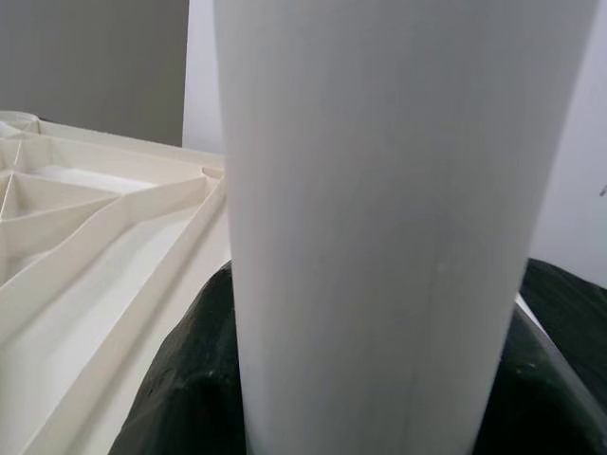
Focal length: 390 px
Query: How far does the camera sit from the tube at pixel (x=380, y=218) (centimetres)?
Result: about 5.0cm
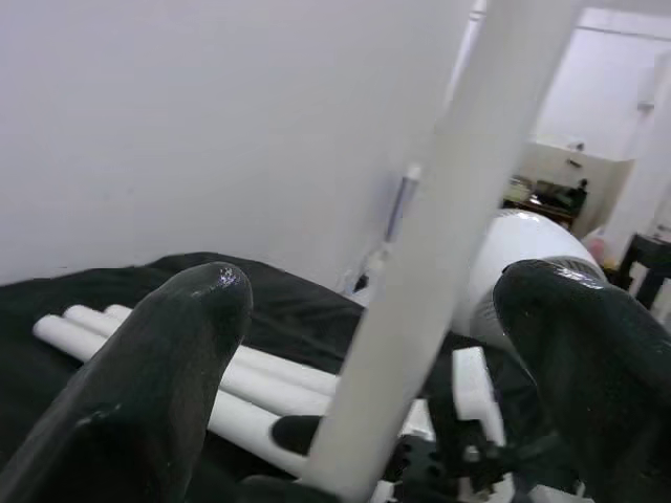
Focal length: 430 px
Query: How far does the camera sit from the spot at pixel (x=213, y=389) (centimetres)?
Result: about 8.1cm
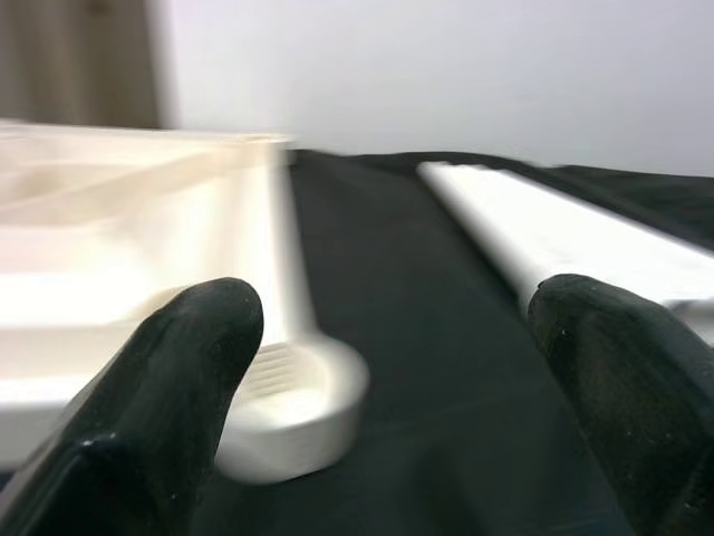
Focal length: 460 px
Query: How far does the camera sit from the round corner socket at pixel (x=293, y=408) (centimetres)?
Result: about 17.5cm
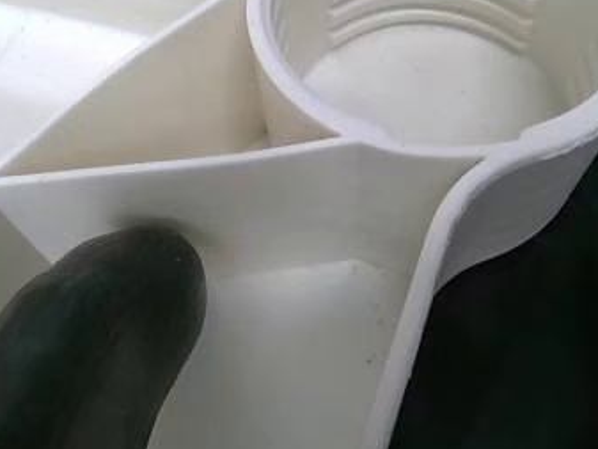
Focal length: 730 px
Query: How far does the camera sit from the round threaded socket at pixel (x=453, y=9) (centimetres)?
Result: about 12.6cm
